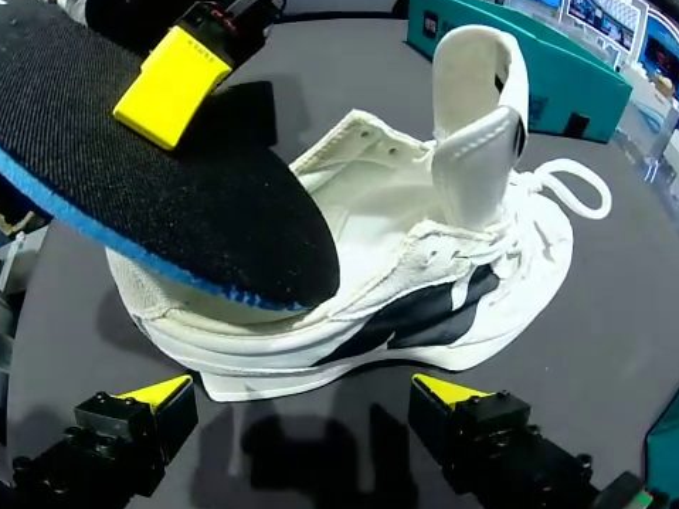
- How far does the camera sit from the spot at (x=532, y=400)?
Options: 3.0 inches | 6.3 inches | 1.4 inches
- 6.3 inches
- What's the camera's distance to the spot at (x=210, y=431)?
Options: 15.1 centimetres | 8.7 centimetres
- 15.1 centimetres
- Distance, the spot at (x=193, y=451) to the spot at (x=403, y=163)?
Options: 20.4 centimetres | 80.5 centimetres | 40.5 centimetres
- 20.4 centimetres
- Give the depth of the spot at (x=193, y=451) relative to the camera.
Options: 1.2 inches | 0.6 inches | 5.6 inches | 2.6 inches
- 5.6 inches
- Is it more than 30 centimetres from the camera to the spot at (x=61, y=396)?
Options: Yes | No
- No
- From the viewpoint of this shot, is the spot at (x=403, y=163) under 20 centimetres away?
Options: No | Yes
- Yes
